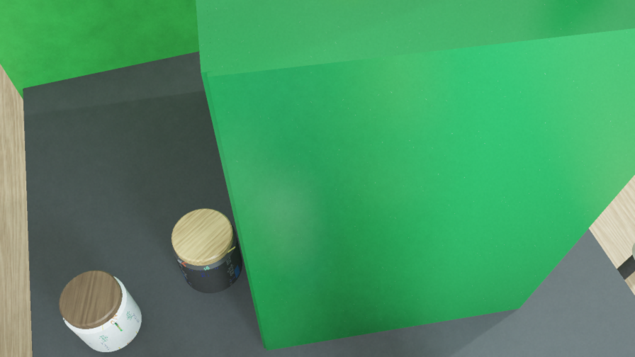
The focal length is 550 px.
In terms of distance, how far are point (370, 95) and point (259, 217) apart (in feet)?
0.50

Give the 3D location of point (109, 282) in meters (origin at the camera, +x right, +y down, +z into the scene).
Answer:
(-0.259, 0.130, 0.682)

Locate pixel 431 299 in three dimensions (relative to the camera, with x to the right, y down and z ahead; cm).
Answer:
(14.2, 15.0, 68.0)

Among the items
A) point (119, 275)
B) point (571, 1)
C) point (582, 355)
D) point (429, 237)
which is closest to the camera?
point (571, 1)

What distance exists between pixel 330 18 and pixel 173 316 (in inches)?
21.77

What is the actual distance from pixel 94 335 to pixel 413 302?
39.4 centimetres

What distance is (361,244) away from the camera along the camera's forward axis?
0.52 meters

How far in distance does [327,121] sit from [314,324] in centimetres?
38.8

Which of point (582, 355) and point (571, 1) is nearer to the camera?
point (571, 1)

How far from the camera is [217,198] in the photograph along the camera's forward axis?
2.857ft

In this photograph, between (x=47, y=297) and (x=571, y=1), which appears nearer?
(x=571, y=1)

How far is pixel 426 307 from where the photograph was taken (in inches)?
27.61

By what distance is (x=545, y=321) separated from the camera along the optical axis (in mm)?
764

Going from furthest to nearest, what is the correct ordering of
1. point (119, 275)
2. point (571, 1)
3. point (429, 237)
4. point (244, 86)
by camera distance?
1. point (119, 275)
2. point (429, 237)
3. point (571, 1)
4. point (244, 86)

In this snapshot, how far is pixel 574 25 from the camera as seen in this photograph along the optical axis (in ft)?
1.11

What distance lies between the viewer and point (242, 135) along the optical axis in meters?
0.36

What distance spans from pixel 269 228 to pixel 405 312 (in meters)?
0.31

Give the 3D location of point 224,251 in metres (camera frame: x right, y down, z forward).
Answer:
(-0.120, 0.095, 0.709)

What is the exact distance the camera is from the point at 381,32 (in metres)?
0.33

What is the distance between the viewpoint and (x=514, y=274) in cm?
65.8

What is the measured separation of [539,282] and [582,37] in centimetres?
43.7

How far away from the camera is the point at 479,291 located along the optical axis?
68.6cm
